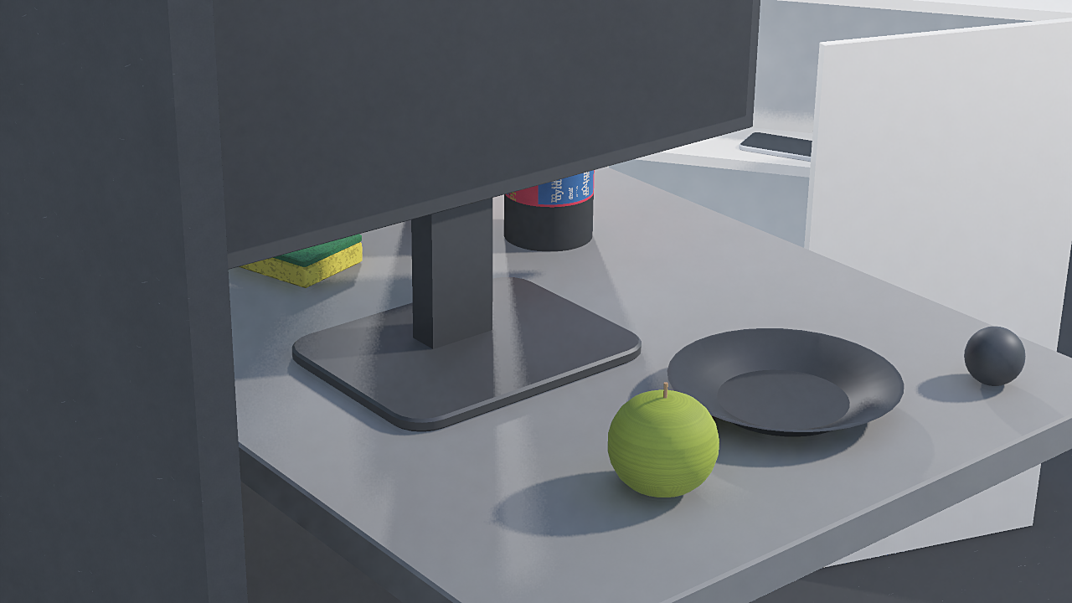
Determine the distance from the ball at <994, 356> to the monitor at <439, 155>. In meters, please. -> 0.42
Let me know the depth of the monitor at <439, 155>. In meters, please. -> 1.30
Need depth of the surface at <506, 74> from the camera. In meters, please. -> 1.31
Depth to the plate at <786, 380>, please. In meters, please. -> 1.34
